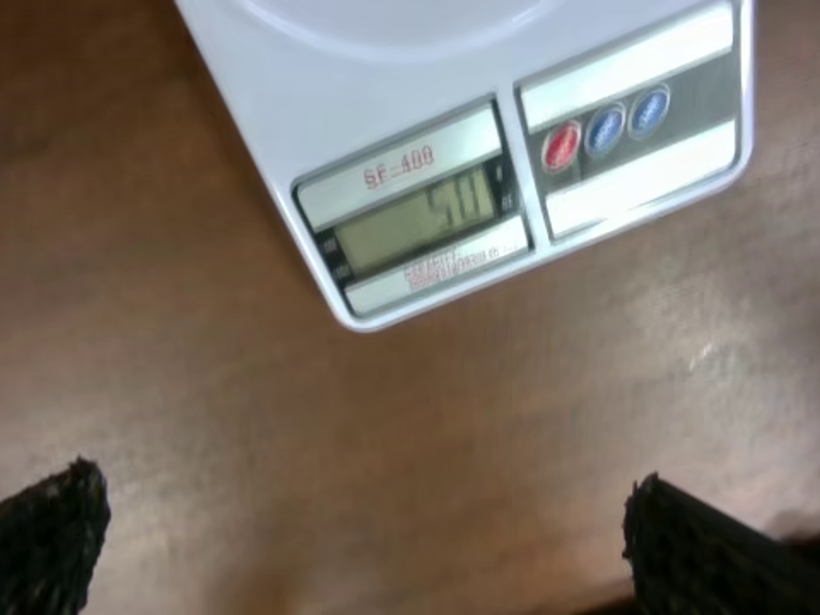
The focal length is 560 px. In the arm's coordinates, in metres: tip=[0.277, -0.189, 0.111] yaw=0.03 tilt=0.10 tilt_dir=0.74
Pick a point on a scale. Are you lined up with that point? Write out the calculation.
Scale: pixel (475, 130)
Going straight down, the gripper lands at: (351, 291)
Error right in the picture ≈ 0.038 m
Error up in the picture ≈ 0.054 m
Picture right, in the arm's axes = (cos(yaw), sin(yaw)) = (cos(0.03), sin(0.03)) = (1.000, 0.030)
Picture up, in the arm's axes = (-sin(yaw), cos(yaw)) = (-0.030, 1.000)
Move = error right * picture right + error up * picture up = 0.038 * (1.000, 0.030) + 0.054 * (-0.030, 1.000) = (0.036, 0.055) m
Goal = tip + move = (0.277, -0.189) + (0.036, 0.055) = (0.313, -0.134) m
Distance to move = sqrt(0.036^2 + 0.055^2) = 0.066 m
Lined up (within 0.02 m)? 0.066 >= 0.02, so no
